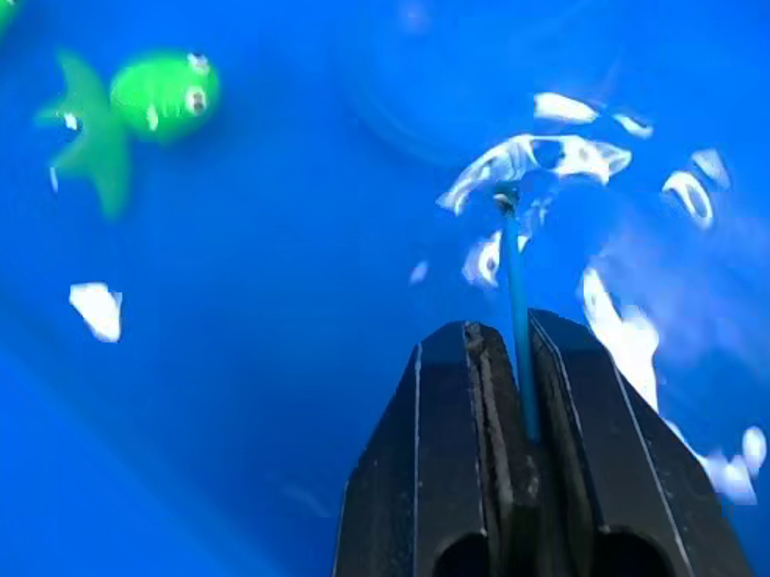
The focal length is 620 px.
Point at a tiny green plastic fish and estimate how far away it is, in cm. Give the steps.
Position in the image: (165, 96)
Opposite edges: (128, 68), (128, 200)
Apparent span = 200 - 68 = 132 px
Real span ≈ 2.9 cm
Depth = focal length × real span / apparent span = 620 × 2.9 / 132 = 13.6 cm
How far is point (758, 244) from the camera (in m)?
0.136
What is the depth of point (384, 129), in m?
0.141
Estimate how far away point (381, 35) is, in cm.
14.6
